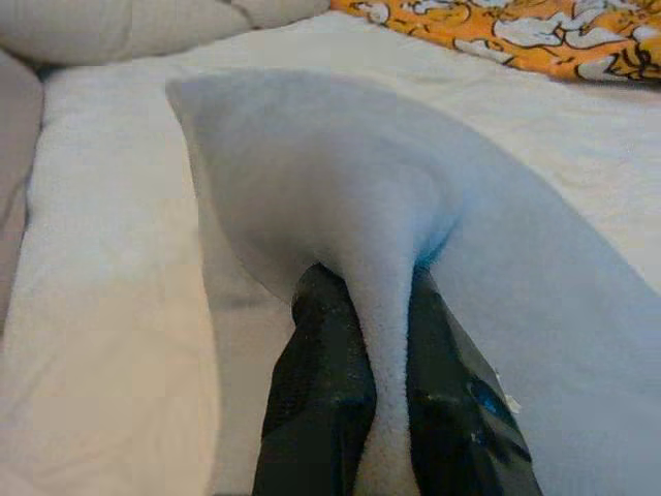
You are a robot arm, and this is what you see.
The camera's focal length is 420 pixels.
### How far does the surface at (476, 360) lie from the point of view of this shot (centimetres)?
6.6

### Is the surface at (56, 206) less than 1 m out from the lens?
yes

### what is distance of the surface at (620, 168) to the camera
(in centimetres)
47.4

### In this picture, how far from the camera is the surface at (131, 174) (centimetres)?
53.0

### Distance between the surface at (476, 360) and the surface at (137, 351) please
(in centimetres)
32.2

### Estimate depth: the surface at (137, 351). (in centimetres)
33.0

